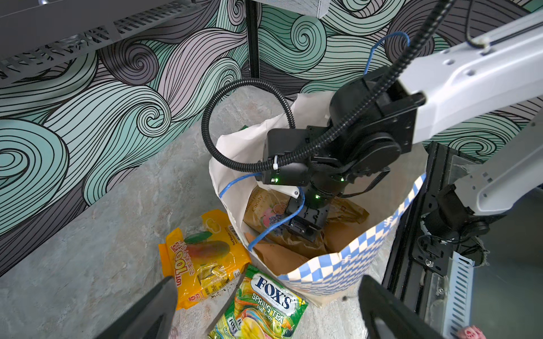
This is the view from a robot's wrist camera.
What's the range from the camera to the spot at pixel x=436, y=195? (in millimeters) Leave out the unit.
518
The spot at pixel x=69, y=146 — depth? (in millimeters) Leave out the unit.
457
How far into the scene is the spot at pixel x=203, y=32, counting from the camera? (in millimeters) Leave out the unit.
615
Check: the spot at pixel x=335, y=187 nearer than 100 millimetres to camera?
no
